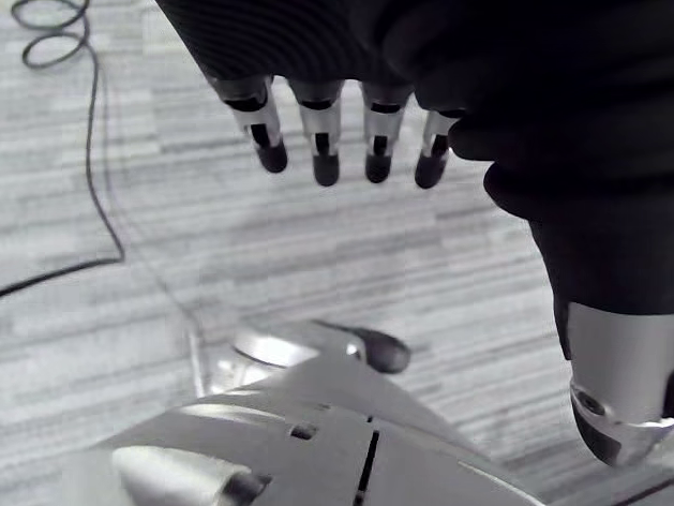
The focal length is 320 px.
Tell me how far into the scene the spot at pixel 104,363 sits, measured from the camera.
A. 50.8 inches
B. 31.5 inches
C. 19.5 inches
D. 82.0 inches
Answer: C
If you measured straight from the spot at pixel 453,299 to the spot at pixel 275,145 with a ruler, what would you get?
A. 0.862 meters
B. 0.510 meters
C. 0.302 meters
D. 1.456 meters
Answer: B
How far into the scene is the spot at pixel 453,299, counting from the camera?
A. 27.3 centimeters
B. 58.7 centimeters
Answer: B
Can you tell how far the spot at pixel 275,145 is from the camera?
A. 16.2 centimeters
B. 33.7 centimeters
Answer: A
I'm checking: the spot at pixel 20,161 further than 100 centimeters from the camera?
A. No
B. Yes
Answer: A
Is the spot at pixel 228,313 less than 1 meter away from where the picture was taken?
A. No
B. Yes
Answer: B
